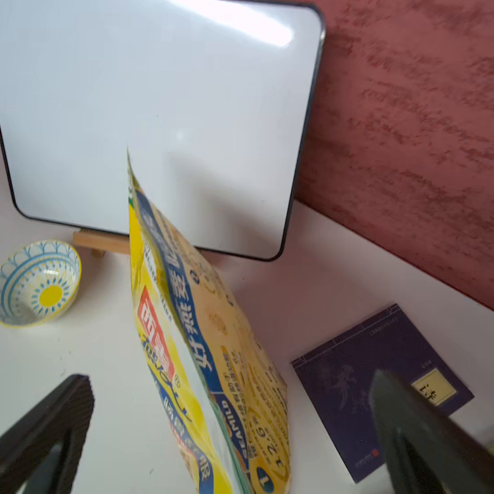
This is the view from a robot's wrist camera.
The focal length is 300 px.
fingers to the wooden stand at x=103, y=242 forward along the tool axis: 0.32 m.
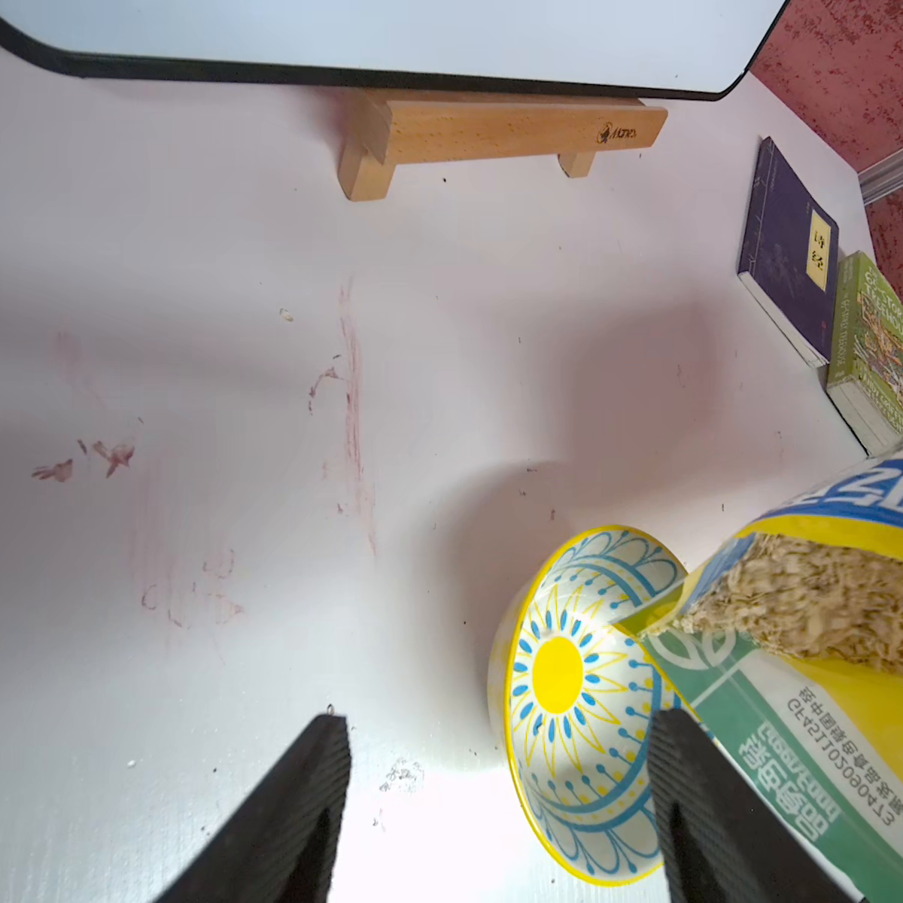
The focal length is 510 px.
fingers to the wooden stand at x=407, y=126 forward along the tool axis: 0.15 m.
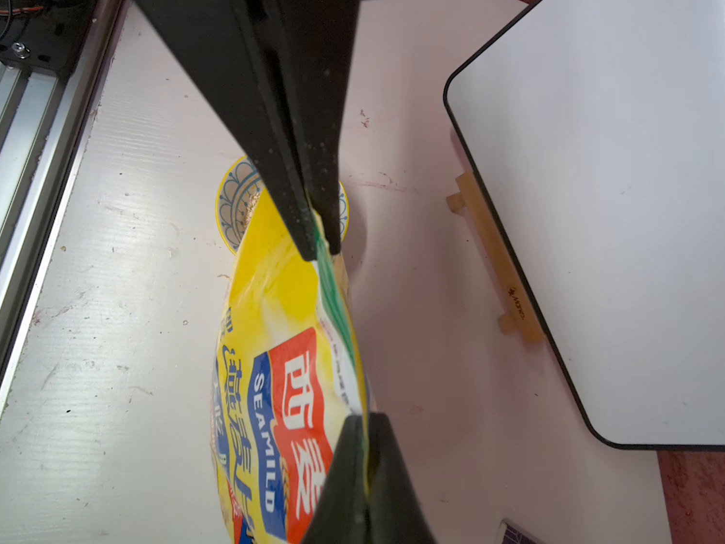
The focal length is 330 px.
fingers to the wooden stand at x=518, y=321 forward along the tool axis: 0.23 m.
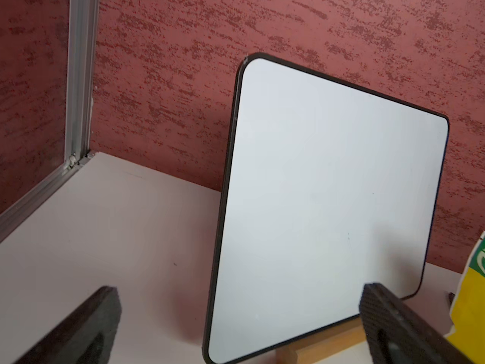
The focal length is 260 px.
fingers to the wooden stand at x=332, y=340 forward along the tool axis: 0.12 m.
